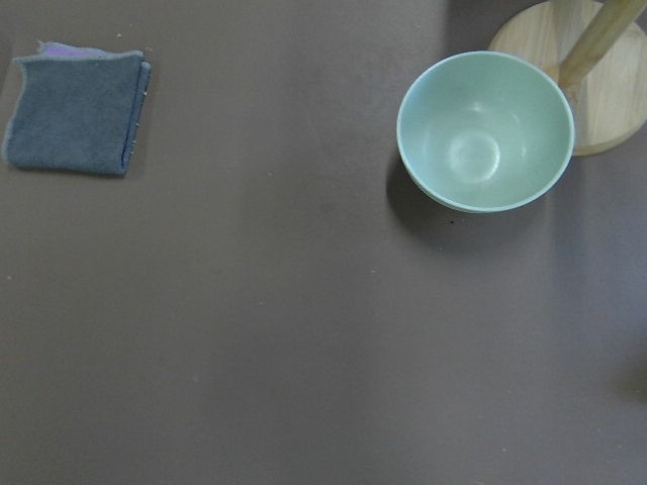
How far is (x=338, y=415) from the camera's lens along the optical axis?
385 mm

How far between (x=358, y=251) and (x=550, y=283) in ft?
0.53

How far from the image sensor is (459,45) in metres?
0.44

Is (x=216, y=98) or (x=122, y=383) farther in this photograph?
(x=216, y=98)

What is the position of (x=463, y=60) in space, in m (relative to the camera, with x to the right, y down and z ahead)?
(0.112, -0.147, 0.378)

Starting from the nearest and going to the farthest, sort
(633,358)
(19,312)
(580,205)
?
(633,358) → (580,205) → (19,312)

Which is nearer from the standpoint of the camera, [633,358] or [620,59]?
[633,358]

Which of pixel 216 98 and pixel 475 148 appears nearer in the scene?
pixel 475 148

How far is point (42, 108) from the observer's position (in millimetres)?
459

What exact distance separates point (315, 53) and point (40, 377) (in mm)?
391

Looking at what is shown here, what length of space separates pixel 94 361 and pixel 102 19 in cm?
34.5

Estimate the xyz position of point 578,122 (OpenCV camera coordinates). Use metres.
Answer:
(0.220, -0.103, 0.405)

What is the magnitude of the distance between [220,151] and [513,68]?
0.867 feet

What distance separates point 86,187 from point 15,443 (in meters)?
0.23

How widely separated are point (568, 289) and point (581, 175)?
0.332ft

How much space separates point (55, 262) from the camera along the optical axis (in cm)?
43.4

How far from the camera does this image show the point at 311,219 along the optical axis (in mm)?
420

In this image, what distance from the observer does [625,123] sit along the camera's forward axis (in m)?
0.40

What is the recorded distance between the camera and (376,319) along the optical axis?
39.7 centimetres

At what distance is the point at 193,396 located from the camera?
1.304ft

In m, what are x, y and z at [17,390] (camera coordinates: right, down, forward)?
(-0.273, 0.133, 0.413)

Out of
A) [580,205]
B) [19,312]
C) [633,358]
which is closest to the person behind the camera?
[633,358]

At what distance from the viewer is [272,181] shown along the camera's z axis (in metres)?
0.43
